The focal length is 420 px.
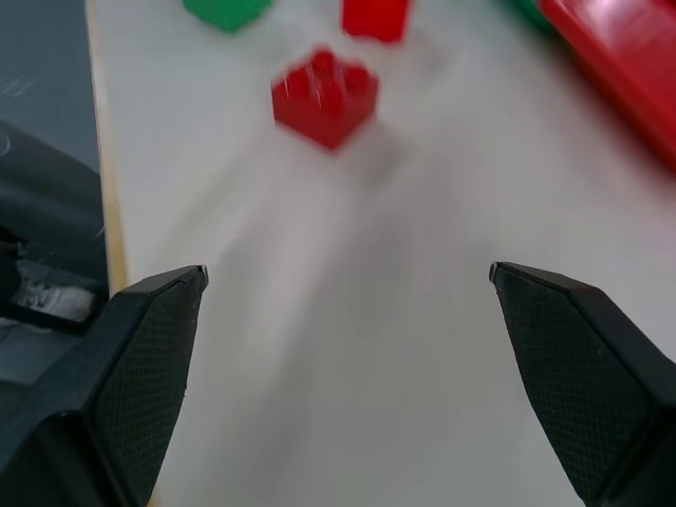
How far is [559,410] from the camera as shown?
0.075 m

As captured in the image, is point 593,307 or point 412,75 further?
point 412,75

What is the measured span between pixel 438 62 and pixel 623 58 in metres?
0.076

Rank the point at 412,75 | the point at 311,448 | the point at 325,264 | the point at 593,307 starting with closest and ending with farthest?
the point at 593,307 → the point at 311,448 → the point at 325,264 → the point at 412,75

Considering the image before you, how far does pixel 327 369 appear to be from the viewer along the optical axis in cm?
12.1

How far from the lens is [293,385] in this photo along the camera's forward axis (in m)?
0.116

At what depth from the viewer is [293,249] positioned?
0.469 feet

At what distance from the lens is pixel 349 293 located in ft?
0.445

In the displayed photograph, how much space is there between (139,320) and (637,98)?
0.593 feet

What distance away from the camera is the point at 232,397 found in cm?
11.1

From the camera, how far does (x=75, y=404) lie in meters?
0.053

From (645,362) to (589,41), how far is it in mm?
155

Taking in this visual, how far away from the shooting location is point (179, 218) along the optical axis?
147mm

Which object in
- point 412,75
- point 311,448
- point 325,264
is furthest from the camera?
point 412,75

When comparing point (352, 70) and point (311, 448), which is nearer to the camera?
point (311, 448)

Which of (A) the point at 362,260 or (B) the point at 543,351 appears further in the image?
(A) the point at 362,260

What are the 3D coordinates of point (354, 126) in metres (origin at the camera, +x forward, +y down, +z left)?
(0.170, -0.051, -0.009)

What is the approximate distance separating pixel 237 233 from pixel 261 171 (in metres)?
0.030

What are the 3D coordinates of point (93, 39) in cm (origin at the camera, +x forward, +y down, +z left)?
(19.4, -10.0, 11.2)

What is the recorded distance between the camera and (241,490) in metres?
0.096

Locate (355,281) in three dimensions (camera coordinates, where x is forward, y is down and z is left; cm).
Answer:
(13.8, 1.0, -0.8)

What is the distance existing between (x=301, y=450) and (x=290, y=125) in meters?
0.121

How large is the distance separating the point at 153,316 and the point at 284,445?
0.178ft
